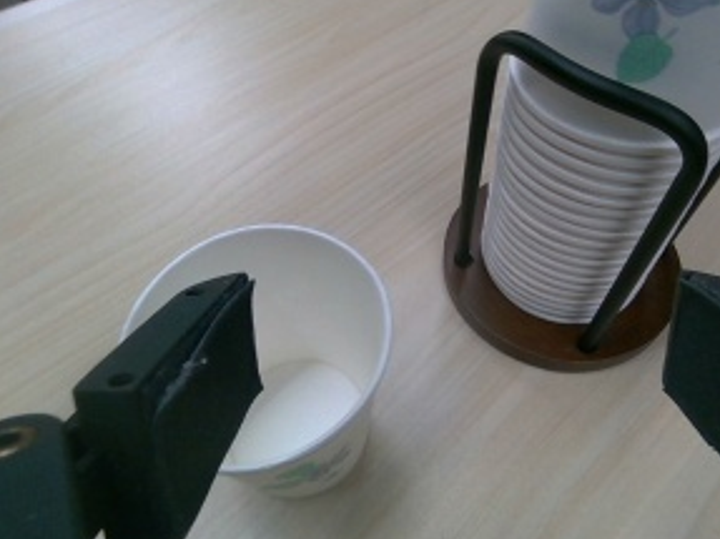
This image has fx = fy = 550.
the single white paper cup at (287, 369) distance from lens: 229 mm
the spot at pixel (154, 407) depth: 69 mm
